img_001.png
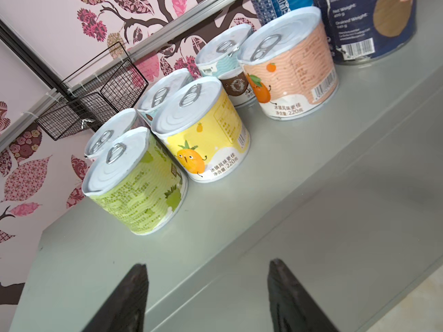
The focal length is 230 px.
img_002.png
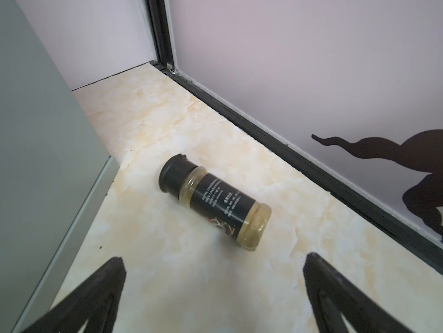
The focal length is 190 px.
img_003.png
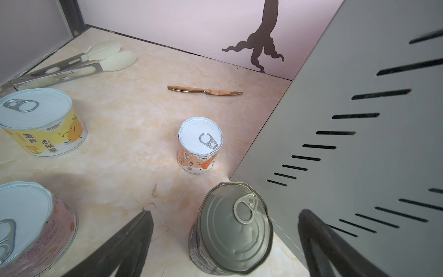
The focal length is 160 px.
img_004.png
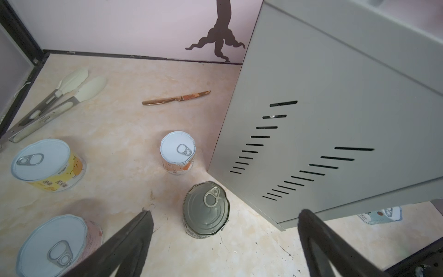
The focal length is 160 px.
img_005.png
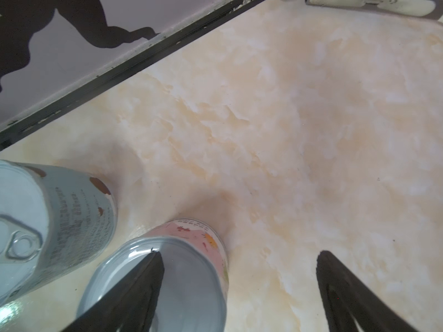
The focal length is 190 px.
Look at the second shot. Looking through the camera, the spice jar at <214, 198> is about 16.1 cm away.
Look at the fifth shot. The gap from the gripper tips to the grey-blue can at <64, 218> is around 10.3 cm.
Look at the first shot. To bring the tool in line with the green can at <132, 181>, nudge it left.
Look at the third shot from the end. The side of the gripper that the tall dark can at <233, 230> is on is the right.
